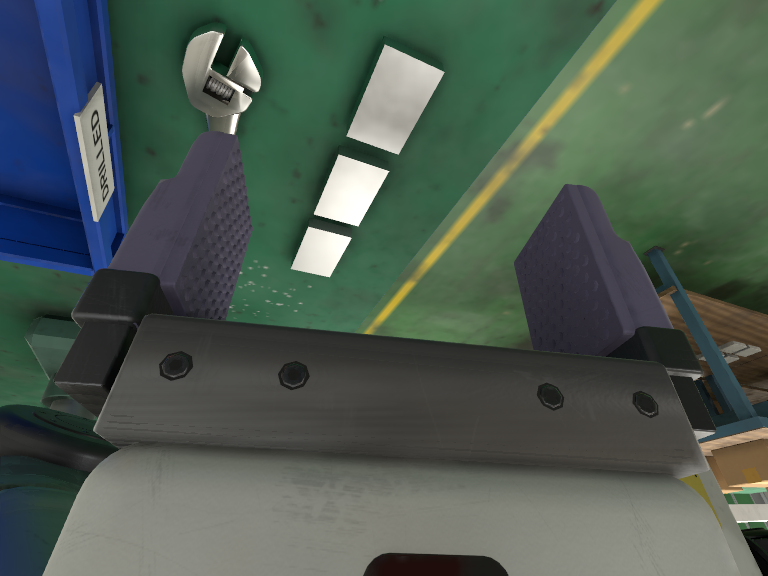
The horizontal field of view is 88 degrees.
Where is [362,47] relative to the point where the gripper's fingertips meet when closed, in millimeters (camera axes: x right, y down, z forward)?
(-20, -154, 168)

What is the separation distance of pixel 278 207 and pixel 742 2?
4.604ft

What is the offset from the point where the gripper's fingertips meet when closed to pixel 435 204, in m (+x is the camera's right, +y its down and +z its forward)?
(0.052, -0.065, 0.304)

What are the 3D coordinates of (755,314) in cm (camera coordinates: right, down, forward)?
(186.2, 13.3, 198.9)

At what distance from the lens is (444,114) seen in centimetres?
34.5

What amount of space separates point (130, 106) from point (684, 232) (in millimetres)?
2176

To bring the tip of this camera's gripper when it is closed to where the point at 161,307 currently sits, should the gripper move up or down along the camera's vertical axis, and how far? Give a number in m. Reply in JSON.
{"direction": "down", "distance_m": 0.030}

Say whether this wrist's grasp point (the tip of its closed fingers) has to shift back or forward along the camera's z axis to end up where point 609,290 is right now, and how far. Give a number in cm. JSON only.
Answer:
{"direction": "back", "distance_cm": 3.4}

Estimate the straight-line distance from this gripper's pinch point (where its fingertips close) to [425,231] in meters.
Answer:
0.344

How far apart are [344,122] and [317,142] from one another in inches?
1.27

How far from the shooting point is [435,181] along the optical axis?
15.99 inches

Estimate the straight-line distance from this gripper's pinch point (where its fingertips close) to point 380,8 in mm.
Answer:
225

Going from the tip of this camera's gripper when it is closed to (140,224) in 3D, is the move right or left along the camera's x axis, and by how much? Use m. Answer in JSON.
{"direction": "left", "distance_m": 0.056}

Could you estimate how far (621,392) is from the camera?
70mm

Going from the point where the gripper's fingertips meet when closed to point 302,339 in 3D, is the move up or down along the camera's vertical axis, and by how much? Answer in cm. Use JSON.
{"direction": "down", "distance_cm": 3.5}

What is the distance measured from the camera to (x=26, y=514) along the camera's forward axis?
155 millimetres

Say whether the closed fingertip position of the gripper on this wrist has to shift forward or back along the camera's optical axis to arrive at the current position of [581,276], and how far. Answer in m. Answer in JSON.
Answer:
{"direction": "back", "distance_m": 0.024}

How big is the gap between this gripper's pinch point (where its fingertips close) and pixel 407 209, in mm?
314

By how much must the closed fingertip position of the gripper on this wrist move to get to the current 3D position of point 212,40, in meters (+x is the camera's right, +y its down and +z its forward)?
(-0.123, -0.145, 0.145)

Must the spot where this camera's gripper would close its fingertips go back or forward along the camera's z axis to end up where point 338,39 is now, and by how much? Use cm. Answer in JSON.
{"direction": "forward", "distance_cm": 16.3}
